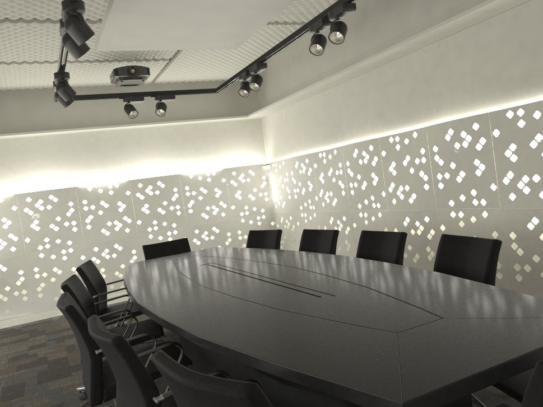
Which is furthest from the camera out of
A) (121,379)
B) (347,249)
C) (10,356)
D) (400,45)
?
(347,249)

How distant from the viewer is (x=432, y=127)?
3795mm

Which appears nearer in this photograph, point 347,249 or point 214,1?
point 214,1

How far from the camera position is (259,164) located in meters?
6.50

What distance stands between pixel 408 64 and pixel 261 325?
118 inches

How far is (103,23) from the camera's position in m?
2.82

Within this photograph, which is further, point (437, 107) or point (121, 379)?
point (437, 107)

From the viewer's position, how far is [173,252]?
4.49 metres

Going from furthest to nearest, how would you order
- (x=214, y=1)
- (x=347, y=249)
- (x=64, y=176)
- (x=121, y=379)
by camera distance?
(x=64, y=176), (x=347, y=249), (x=214, y=1), (x=121, y=379)

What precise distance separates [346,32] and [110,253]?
3972 millimetres

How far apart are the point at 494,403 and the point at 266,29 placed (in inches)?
134

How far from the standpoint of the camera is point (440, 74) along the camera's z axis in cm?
375

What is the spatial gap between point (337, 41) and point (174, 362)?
7.20 feet

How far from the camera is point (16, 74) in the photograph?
4686 mm

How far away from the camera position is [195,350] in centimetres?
273

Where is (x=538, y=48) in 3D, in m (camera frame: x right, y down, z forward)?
(1.62, -0.94, 3.02)

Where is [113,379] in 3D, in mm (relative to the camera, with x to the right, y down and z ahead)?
(-704, 784, 2215)

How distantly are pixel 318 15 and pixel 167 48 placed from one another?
1.07 metres

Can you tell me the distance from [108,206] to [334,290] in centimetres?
420

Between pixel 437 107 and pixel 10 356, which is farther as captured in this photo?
pixel 10 356

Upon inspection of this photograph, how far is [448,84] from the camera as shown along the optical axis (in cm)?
370

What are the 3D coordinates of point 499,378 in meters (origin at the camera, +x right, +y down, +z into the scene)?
(0.52, 0.40, 1.15)

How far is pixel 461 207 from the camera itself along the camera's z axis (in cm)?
369
